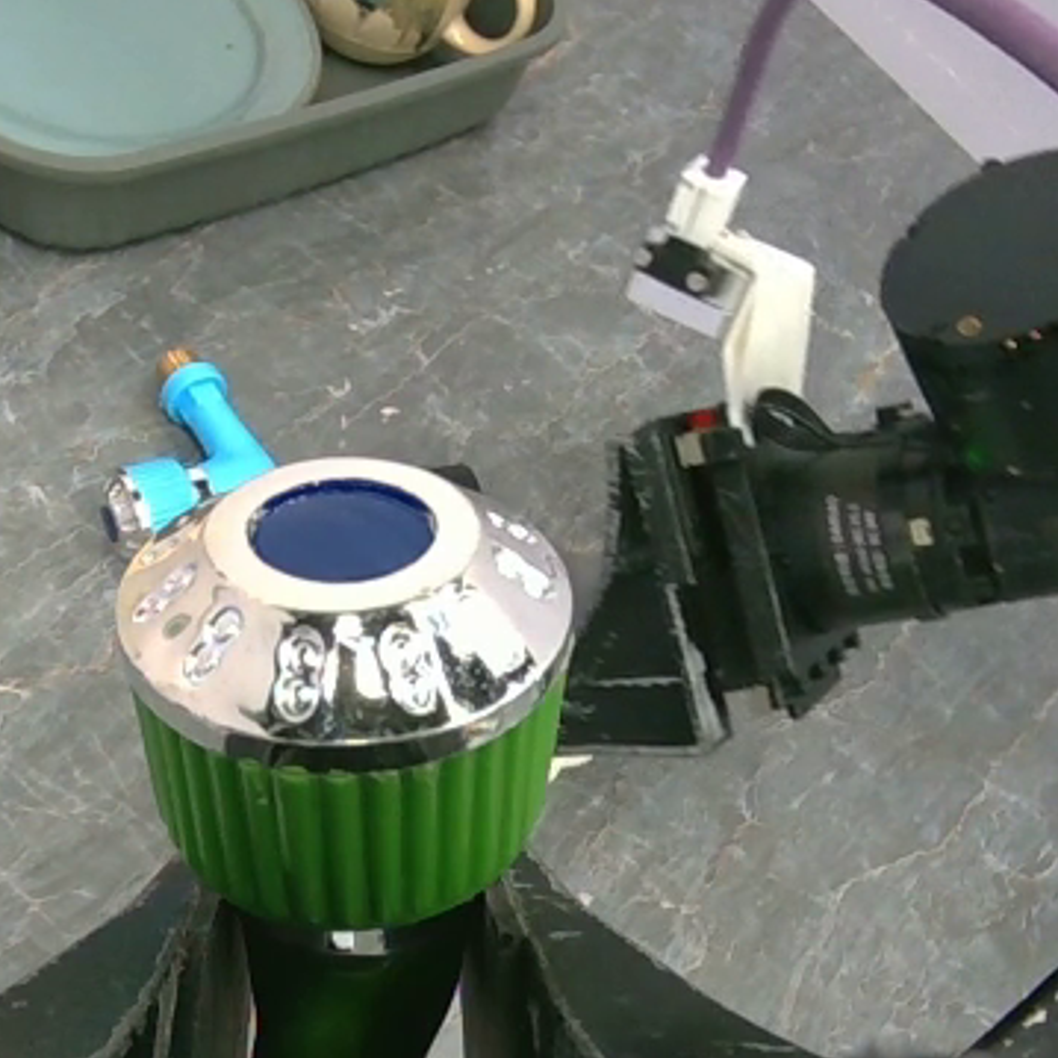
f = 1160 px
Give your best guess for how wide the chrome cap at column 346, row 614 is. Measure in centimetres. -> 3.7 cm
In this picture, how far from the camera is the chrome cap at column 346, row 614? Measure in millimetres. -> 87 mm
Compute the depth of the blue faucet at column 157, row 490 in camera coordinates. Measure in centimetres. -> 42.5 cm
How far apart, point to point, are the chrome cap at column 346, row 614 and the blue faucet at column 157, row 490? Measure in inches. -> 13.9 in
